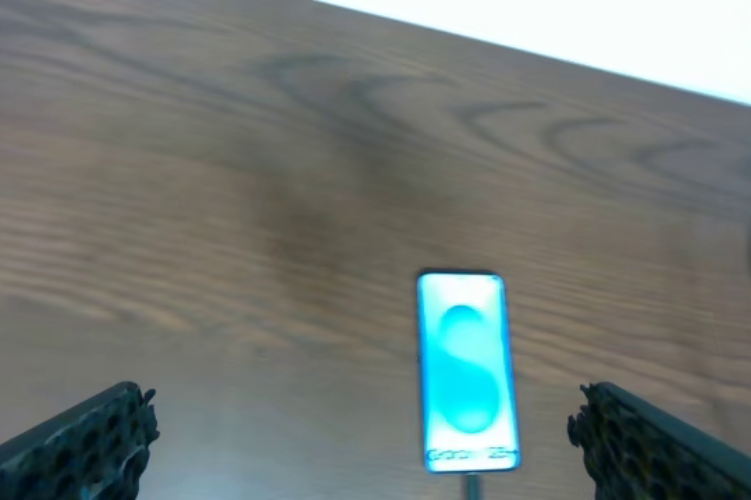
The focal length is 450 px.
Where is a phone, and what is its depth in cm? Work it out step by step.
Location: (470, 409)
Edges: (461, 270), (473, 471)
Apparent span = √((473 − 461)² + (471 − 270)²) = 201 px
Physical span ≈ 15.8 cm
Distance = focal length × physical span ÷ apparent span = 450 × 15.8 ÷ 201 = 35.4 cm
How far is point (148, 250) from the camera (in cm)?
35.8
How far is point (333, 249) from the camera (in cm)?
38.5
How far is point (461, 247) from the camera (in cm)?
40.5
